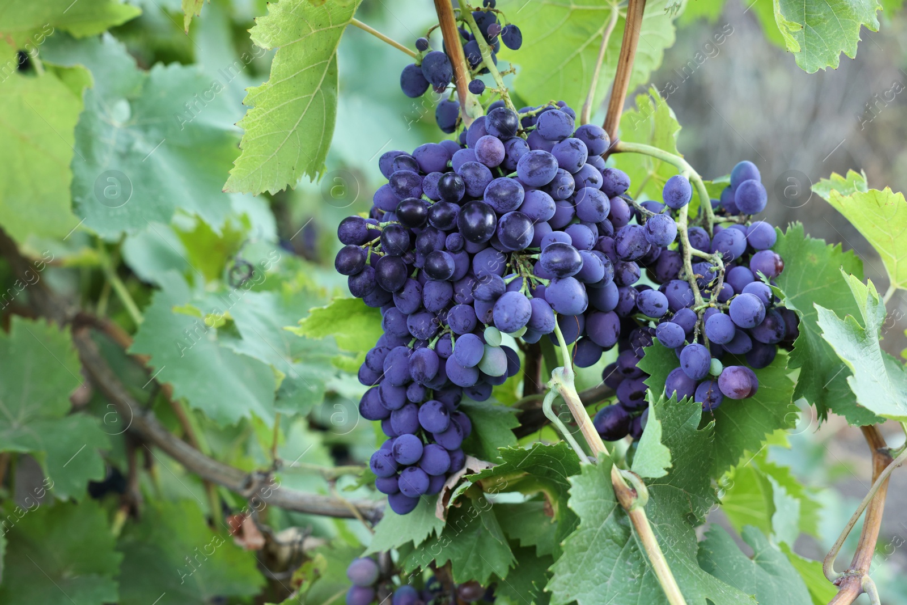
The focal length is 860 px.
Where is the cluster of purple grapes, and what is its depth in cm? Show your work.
Location: (473, 276)
Opposite edges: (378, 487), (552, 106)
Size in pixels = √((552 − 378)² + (487 − 106)²) = 419 px
True size ≈ 16.5 cm
Distance = focal length × true size ÷ size in pixels = 860 × 16.5 ÷ 419 = 33.9 cm
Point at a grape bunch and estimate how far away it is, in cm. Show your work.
Location: (675, 308)
Opposite edges: (637, 436), (748, 161)
Size in pixels = √((748 − 637)² + (436 − 161)²) = 297 px
True size ≈ 12.0 cm
Distance = focal length × true size ÷ size in pixels = 860 × 12.0 ÷ 297 = 34.7 cm
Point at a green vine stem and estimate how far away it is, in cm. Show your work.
Location: (679, 167)
Opposite edges: (619, 140), (714, 210)
Size in pixels = √((714 − 619)² + (210 − 140)²) = 118 px
True size ≈ 5.1 cm
Distance = focal length × true size ÷ size in pixels = 860 × 5.1 ÷ 118 = 37.2 cm
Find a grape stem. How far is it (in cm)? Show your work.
Location: (598, 66)
Opposite edges: (580, 125), (616, 4)
Size in pixels = √((616 − 580)² + (125 − 4)²) = 126 px
True size ≈ 5.8 cm
Distance = focal length × true size ÷ size in pixels = 860 × 5.8 ÷ 126 = 39.6 cm
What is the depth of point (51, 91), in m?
0.550
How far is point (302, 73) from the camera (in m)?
0.365
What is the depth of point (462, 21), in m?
0.369
